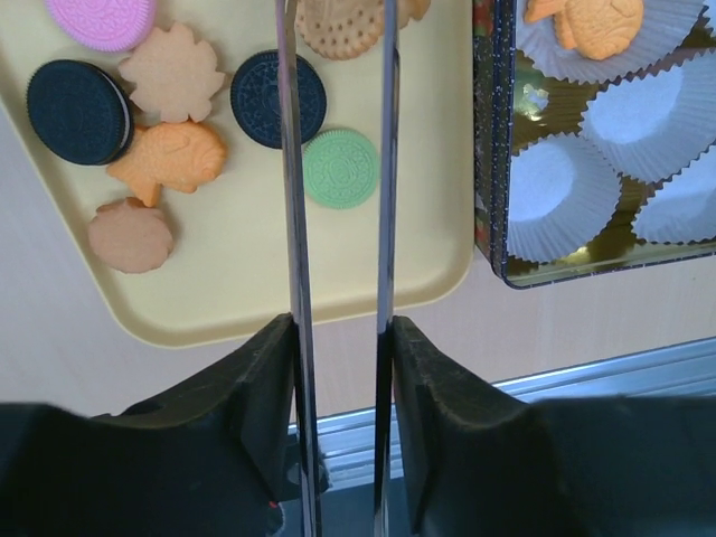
If this photo were rotated 180 degrees, would the round green cookie end up to the right or left of the cookies?
Answer: Left
Would it be wrong to say the gripper is to the left of the cookies in the wrist camera image?
Answer: Yes
Does the right half of the photo contain less or more of the pale yellow rectangular tray @ (223,291) than the left half?
Answer: Less
